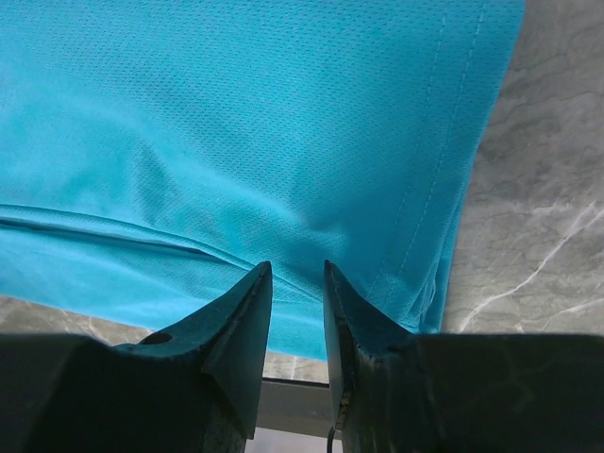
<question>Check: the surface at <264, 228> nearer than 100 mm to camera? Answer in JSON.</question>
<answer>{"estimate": false}</answer>
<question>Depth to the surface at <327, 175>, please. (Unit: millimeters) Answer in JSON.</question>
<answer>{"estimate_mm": 139}</answer>
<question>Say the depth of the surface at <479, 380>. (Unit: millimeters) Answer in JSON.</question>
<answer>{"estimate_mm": 31}</answer>
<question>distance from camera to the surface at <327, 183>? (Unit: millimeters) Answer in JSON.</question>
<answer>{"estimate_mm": 142}</answer>
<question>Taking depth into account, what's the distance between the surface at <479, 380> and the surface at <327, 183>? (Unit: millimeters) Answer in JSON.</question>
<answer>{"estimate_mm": 115}</answer>
